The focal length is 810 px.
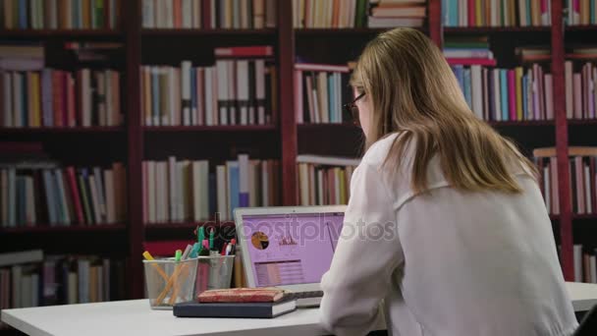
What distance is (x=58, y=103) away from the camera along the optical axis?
378cm

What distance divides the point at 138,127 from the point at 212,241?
191cm

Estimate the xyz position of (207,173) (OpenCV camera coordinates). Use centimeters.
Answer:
(-43, 3, 385)

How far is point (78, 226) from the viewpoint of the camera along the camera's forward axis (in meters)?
3.73

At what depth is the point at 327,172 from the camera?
3912 millimetres

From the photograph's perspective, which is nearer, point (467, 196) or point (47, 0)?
point (467, 196)

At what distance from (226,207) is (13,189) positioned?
979 mm

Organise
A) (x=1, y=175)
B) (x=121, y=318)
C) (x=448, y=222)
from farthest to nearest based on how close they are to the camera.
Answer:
(x=1, y=175), (x=121, y=318), (x=448, y=222)

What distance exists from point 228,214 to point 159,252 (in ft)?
1.21

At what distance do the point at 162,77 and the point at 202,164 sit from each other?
0.45 m

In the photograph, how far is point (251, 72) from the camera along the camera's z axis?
3.88m

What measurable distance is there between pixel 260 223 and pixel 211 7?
211cm

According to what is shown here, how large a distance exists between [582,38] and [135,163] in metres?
2.35

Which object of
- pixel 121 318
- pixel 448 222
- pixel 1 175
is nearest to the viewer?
pixel 448 222

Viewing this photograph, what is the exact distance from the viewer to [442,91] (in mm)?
1646

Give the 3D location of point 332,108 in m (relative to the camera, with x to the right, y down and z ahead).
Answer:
(0.16, -0.29, 3.92)

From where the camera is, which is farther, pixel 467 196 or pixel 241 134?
pixel 241 134

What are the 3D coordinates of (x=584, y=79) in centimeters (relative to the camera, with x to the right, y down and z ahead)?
(141, -44, 398)

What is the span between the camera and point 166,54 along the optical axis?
4.10 m

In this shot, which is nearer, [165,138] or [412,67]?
[412,67]

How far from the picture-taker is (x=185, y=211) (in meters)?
3.83

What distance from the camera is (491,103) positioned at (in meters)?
3.97

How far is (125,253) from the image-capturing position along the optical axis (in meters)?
4.00
